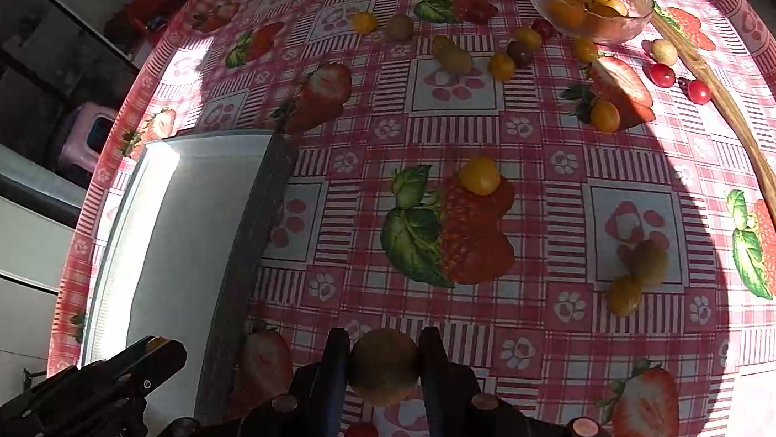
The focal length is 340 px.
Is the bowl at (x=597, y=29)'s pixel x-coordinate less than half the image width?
No.
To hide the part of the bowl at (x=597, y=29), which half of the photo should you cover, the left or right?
Right.
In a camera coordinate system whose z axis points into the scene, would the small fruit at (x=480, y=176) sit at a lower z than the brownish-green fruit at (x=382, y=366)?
No.
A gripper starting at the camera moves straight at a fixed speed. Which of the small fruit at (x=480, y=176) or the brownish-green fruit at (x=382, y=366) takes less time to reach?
The brownish-green fruit.
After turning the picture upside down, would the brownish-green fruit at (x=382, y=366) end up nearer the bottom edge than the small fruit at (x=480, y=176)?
No.
